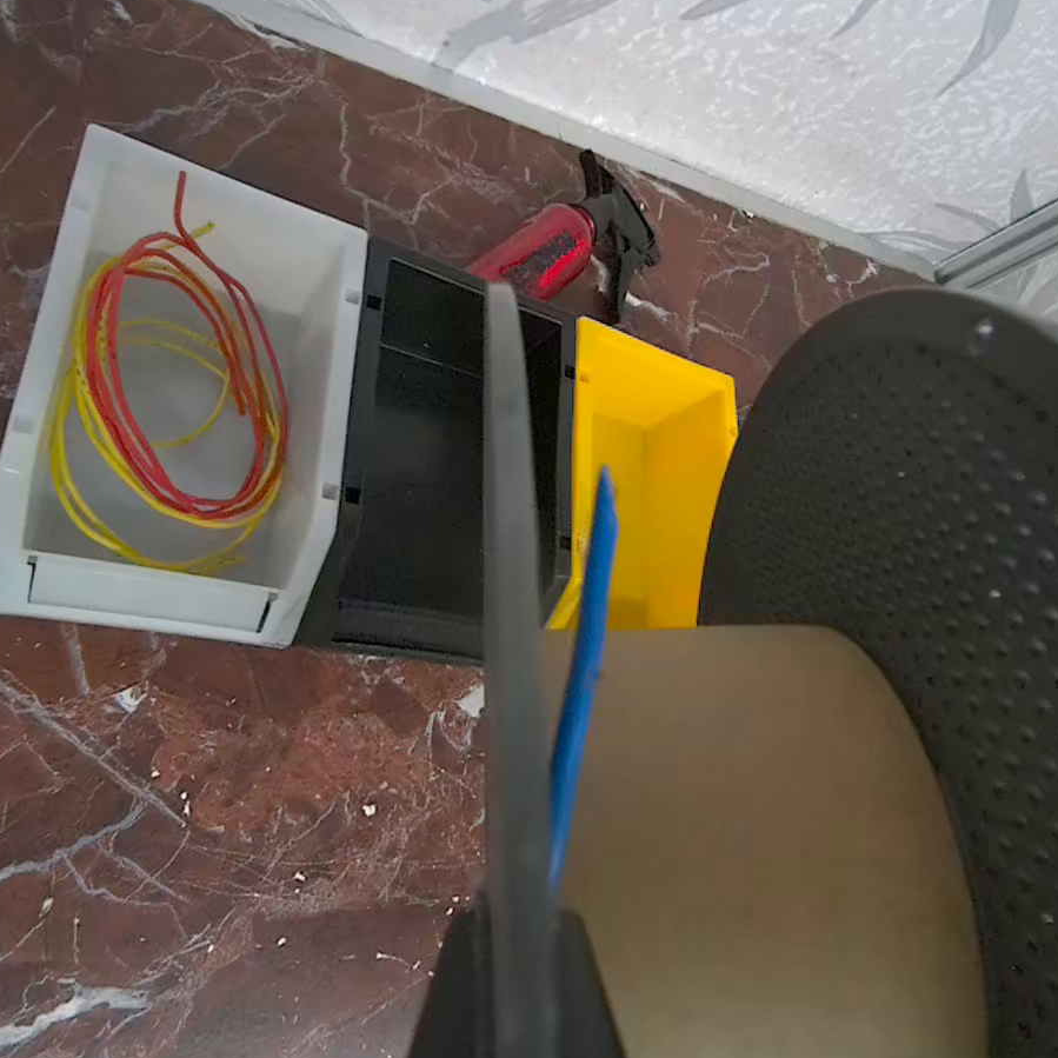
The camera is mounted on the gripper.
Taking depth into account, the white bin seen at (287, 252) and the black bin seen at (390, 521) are 5.5 inches apart.
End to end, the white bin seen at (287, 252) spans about 7.3 inches.
